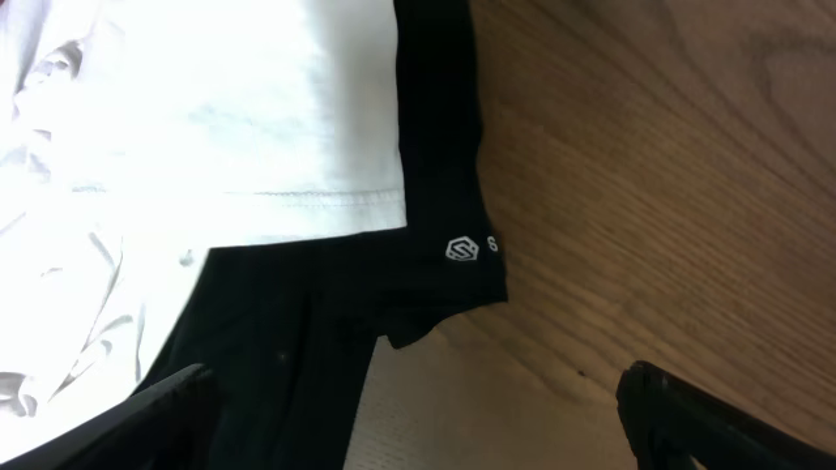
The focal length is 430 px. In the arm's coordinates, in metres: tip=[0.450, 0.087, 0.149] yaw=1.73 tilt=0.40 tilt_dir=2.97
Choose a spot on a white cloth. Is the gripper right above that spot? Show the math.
White cloth: at (199, 119)
Spot straight below the gripper: (386, 279)
Offset right in the picture ≈ -0.091 m
Offset up in the picture ≈ 0.079 m
Picture right, in the arm's axes = (cos(yaw), sin(yaw)) = (cos(1.73), sin(1.73)) = (-0.159, 0.987)
Picture up, in the arm's axes = (-sin(yaw), cos(yaw)) = (-0.987, -0.159)
Move = offset right × picture right + offset up × picture up = -0.091 × (-0.159, 0.987) + 0.079 × (-0.987, -0.159) = (-0.064, -0.102) m
Goal = tip + move = (0.450, 0.087) + (-0.064, -0.102) = (0.386, -0.015) m
Length of the move = √((-0.064)² + (-0.102)²) = 0.120 m
Lined up (within 0.02 m)? 0.120 ≥ 0.02, so no
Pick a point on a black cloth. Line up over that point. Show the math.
Black cloth: at (294, 306)
Spot straight below the gripper: (386, 279)
Offset right in the picture ≈ -0.048 m
Offset up in the picture ≈ -0.016 m
Picture right, in the arm's axes = (cos(yaw), sin(yaw)) = (cos(1.73), sin(1.73)) = (-0.159, 0.987)
Picture up, in the arm's axes = (-sin(yaw), cos(yaw)) = (-0.987, -0.159)
Move = offset right × picture right + offset up × picture up = -0.048 × (-0.159, 0.987) + (-0.016) × (-0.987, -0.159) = (0.023, -0.045) m
Goal = tip + move = (0.450, 0.087) + (0.023, -0.045) = (0.473, 0.042) m
Length of the move = √(0.023² + (-0.045)²) = 0.051 m
Lined up before the move (within 0.02 m)? 0.051 ≥ 0.02, so no
